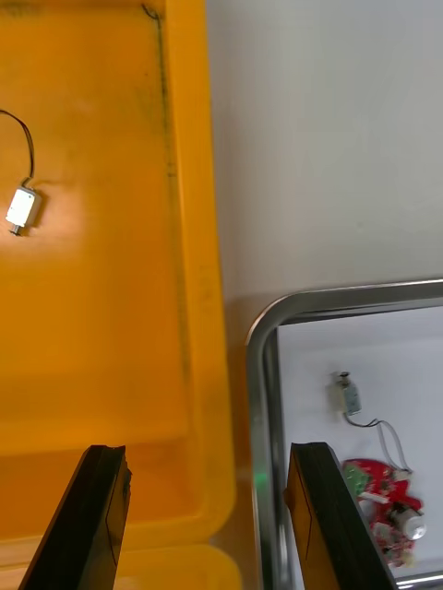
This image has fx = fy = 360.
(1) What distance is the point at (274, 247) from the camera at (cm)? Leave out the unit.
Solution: 23
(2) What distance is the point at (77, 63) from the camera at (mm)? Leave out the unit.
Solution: 207
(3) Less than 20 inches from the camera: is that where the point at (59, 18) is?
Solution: yep
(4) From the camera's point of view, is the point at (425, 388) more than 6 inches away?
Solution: yep
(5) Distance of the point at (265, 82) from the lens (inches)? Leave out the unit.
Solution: 9
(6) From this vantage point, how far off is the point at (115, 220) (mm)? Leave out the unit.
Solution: 222
